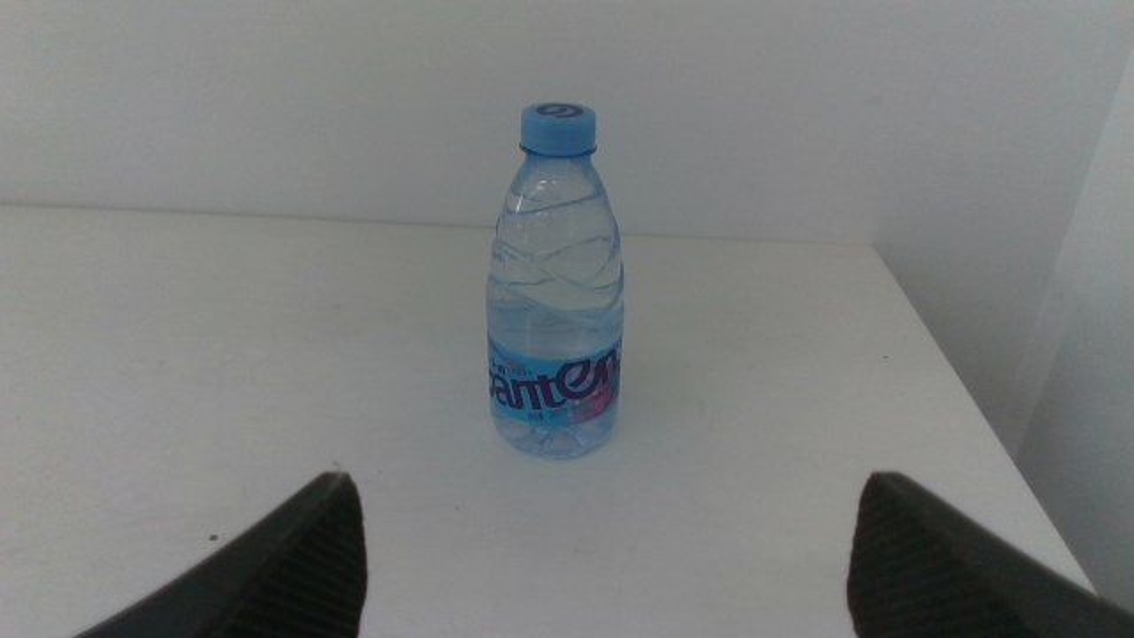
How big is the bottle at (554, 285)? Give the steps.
Real span ≈ 16.5 cm
Edges: (554, 103), (554, 456)
Span in the image = 456 - 103 = 353 px
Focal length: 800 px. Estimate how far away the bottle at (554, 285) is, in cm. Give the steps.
Depth = focal length * real span / span in the image = 800 * 16.5 / 353 = 37.4 cm
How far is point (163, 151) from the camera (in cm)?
63.3
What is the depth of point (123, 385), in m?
0.43
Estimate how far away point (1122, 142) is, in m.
0.55
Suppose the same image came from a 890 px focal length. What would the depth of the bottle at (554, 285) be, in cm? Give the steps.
Depth = focal length * real span / span in the image = 890 * 16.5 / 353 = 41.6 cm
